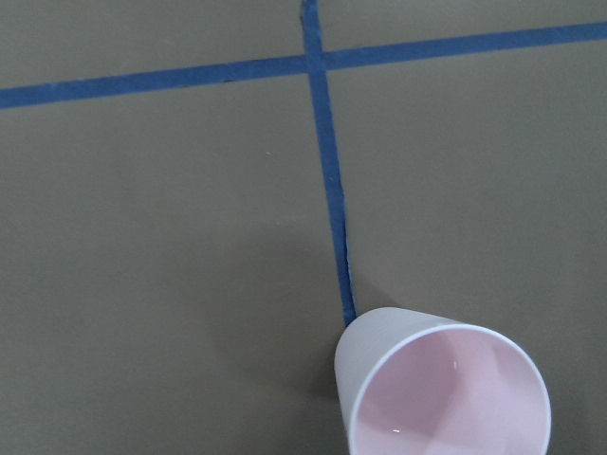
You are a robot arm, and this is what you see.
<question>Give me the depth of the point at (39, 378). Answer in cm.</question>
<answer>around 22.9 cm</answer>
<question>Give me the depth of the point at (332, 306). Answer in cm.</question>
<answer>around 24.7 cm</answer>
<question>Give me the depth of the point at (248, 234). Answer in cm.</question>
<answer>around 24.0 cm</answer>
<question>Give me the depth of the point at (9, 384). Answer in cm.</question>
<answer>around 22.8 cm</answer>
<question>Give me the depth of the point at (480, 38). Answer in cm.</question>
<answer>around 25.2 cm</answer>
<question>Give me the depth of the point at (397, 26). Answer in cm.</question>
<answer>around 24.6 cm</answer>
